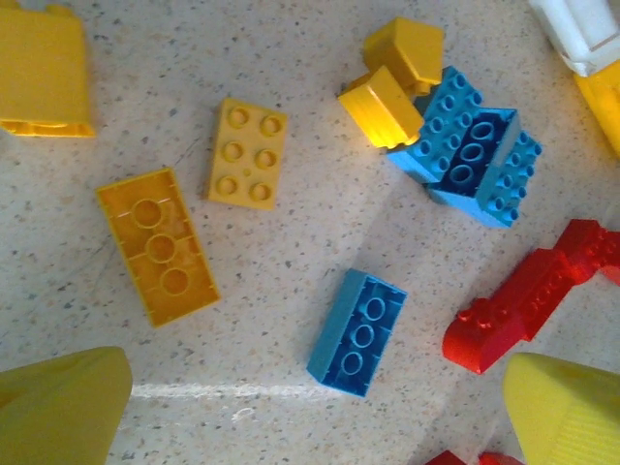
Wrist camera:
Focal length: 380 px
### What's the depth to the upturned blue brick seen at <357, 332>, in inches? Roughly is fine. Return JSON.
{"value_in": 8}

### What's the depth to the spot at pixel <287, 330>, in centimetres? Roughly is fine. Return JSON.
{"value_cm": 21}

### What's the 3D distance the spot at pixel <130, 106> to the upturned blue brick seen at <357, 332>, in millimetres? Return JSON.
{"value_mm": 164}

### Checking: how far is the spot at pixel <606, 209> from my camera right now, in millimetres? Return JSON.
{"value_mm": 329}

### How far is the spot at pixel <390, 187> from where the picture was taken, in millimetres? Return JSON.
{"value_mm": 234}

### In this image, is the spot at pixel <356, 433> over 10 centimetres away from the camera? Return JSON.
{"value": true}

